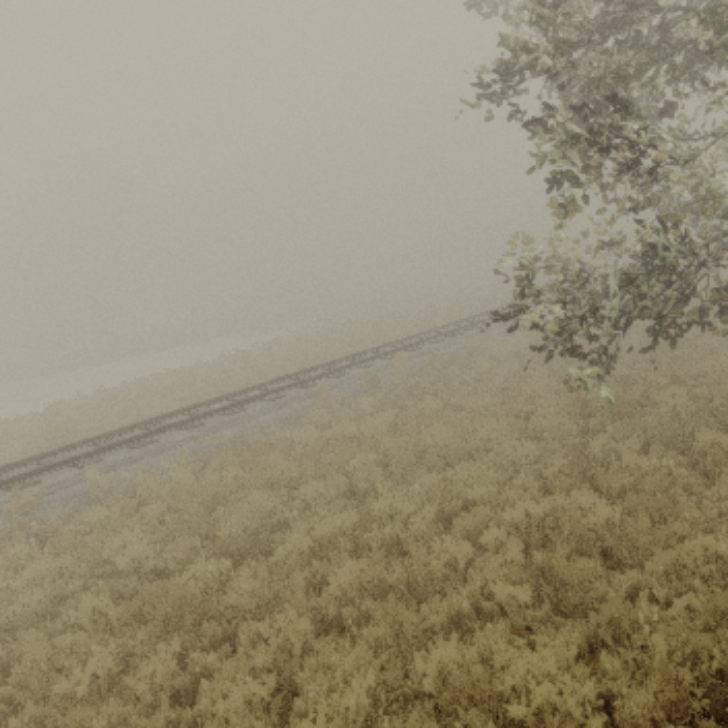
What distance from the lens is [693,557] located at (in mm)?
6244

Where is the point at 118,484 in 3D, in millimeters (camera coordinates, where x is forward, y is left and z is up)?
(14117, 4571, -2219)

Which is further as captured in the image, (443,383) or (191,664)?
(443,383)

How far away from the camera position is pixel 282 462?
12.4 metres

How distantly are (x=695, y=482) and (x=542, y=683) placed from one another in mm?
4734

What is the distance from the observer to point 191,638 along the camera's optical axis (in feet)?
25.0

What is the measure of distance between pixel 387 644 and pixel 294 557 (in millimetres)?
1939

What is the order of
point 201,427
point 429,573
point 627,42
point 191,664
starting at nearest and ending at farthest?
1. point 191,664
2. point 429,573
3. point 627,42
4. point 201,427

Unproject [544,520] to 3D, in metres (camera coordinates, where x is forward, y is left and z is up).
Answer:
(8.50, -2.37, -1.97)

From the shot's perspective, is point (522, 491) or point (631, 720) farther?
point (522, 491)

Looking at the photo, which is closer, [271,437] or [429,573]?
[429,573]

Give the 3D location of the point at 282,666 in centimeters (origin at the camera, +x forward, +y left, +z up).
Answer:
(677, 68, -278)

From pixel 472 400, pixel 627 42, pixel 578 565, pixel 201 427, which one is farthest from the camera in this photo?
pixel 201 427

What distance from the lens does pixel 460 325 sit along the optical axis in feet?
89.3

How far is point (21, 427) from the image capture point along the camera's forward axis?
79.7ft

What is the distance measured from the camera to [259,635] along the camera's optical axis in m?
7.43

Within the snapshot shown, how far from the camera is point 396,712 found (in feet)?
19.7

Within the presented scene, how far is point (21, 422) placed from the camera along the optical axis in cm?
2454

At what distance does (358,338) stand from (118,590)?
2286 centimetres
